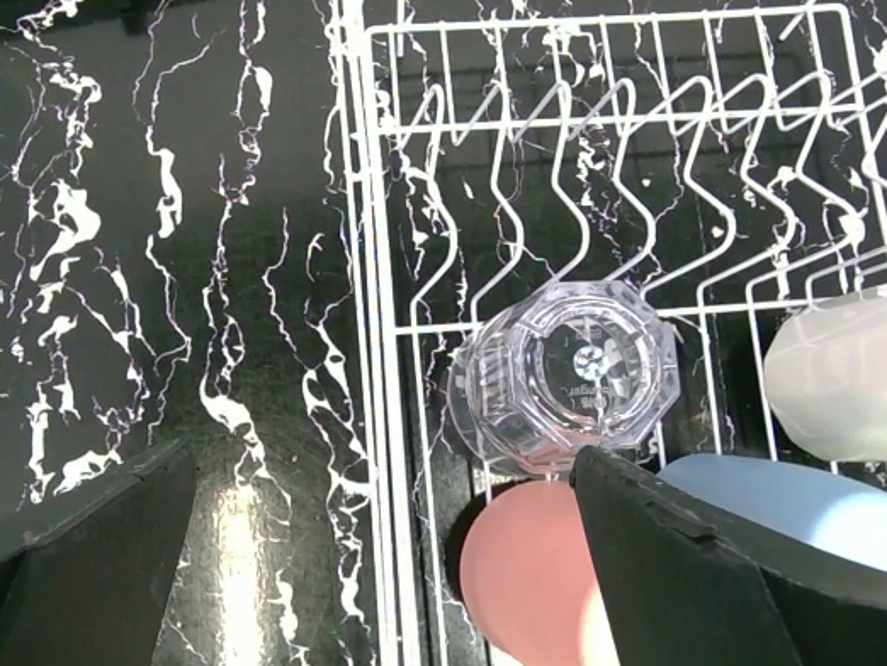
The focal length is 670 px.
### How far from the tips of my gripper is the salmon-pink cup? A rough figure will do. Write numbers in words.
Eleven centimetres.

